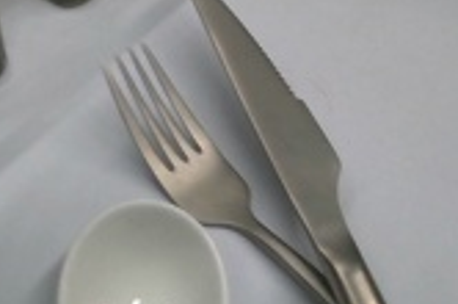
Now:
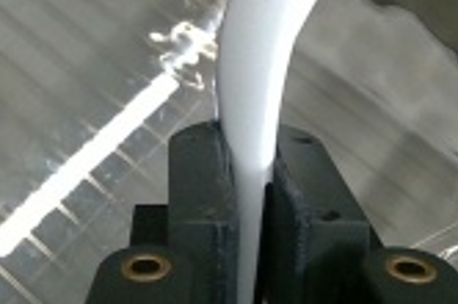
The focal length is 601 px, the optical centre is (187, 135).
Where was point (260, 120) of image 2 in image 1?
out of view
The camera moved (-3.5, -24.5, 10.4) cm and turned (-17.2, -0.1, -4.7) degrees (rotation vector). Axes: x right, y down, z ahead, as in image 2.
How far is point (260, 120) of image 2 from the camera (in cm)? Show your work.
In image 1: out of view, so can't triangulate
Depth: about 9.8 cm
